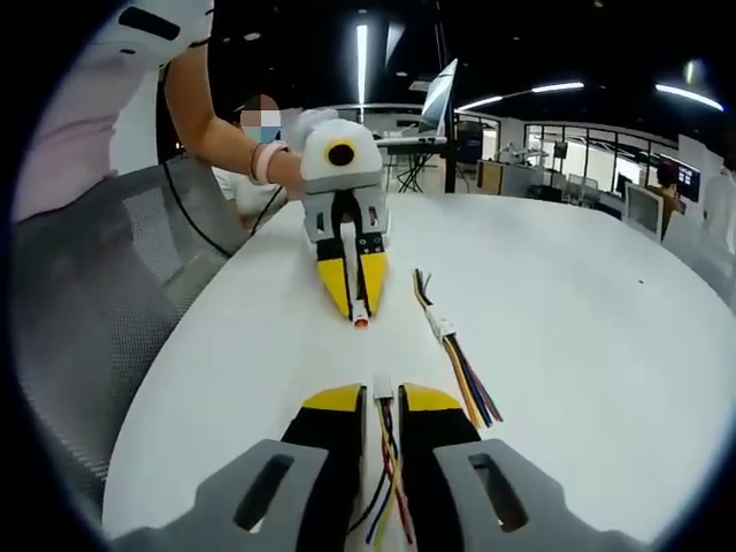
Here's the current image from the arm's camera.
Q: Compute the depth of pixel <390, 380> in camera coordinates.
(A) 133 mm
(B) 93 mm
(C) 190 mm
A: (A) 133 mm
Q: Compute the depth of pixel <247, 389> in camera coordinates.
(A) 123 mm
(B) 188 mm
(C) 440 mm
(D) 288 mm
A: (A) 123 mm
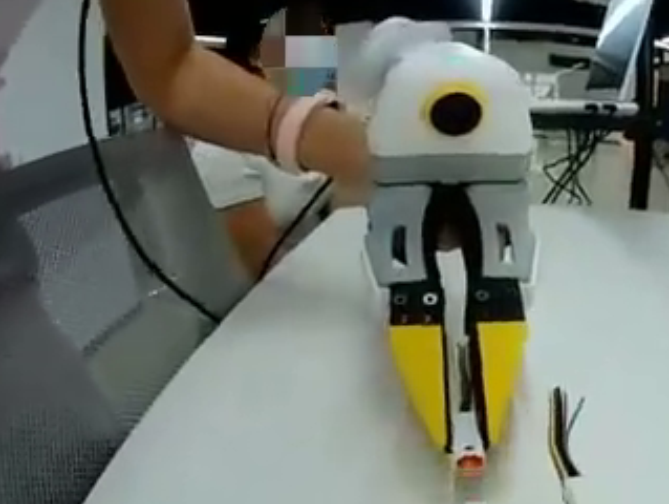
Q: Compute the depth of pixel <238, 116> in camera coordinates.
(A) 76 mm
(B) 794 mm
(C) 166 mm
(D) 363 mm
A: (D) 363 mm
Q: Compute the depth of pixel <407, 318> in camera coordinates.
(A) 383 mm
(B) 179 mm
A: (B) 179 mm
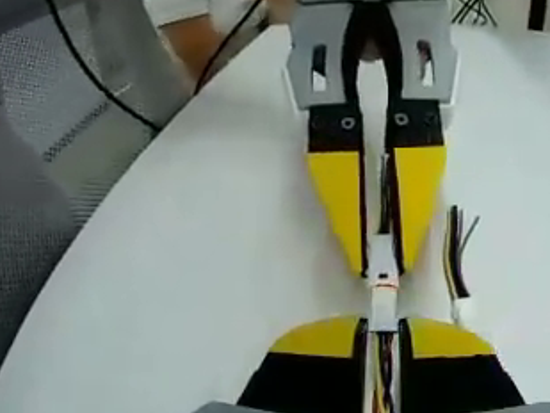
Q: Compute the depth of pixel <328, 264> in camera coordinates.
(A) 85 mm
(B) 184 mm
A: (B) 184 mm
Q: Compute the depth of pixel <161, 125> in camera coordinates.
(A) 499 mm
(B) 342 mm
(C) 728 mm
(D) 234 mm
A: (B) 342 mm
